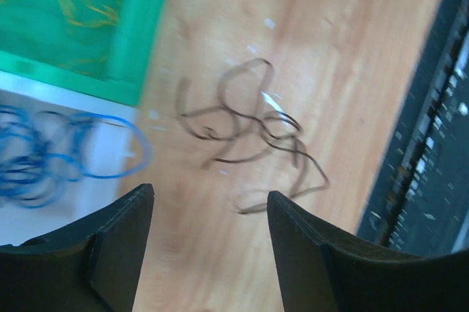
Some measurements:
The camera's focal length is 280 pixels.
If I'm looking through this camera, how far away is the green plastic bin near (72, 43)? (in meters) Roughly 0.226 meters
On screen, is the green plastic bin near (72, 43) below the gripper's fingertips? No
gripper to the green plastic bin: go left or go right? Left
